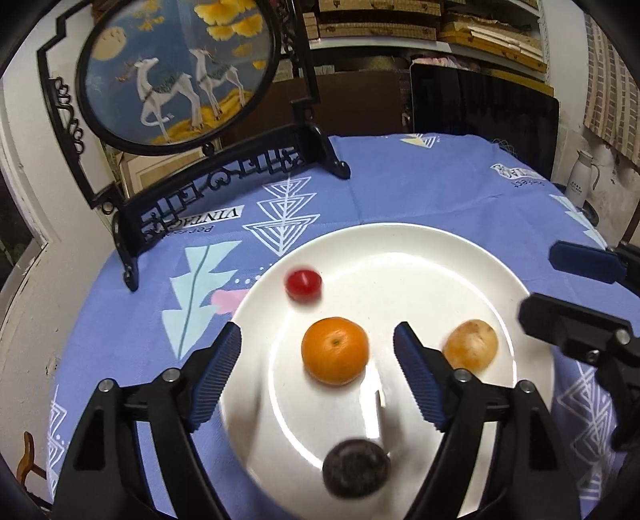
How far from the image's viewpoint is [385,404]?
5.83 inches

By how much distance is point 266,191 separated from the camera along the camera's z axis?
15.56 inches

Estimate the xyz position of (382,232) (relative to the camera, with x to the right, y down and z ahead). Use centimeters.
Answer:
(6.3, -2.9, 23.1)

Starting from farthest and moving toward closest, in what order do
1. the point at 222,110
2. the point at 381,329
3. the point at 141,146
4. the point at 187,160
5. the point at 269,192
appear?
1. the point at 187,160
2. the point at 269,192
3. the point at 222,110
4. the point at 141,146
5. the point at 381,329

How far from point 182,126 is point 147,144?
56mm

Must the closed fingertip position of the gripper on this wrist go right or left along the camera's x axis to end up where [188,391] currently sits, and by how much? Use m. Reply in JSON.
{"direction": "left", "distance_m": 0.043}

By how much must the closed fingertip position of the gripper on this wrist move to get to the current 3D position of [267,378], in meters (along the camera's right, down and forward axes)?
(-0.037, 0.051, 0.036)

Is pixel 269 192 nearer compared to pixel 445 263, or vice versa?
pixel 445 263

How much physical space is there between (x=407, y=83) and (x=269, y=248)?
3.354 feet

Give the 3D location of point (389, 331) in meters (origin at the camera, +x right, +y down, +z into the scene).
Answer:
(0.059, 0.055, 0.187)

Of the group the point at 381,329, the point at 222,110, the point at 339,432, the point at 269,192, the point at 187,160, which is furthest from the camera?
the point at 187,160

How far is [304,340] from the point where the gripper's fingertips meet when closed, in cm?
3.1

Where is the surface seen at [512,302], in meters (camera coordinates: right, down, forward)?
(0.170, 0.035, 0.162)

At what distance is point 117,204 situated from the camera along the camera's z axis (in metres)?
0.26

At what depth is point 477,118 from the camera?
31.46 inches

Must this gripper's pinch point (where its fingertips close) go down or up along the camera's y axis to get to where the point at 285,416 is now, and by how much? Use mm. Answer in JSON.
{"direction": "down", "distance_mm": 73}

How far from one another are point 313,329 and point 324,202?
0.23 meters

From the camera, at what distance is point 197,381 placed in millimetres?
70

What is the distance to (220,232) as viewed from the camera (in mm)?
329

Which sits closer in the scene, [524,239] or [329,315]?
[329,315]

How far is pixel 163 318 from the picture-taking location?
0.772ft

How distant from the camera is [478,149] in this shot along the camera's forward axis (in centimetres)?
41.8

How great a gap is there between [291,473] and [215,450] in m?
0.07

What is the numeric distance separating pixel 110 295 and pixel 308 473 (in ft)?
1.17

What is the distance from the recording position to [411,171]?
0.38 m

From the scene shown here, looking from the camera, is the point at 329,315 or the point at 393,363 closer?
the point at 393,363

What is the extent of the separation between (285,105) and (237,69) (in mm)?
763
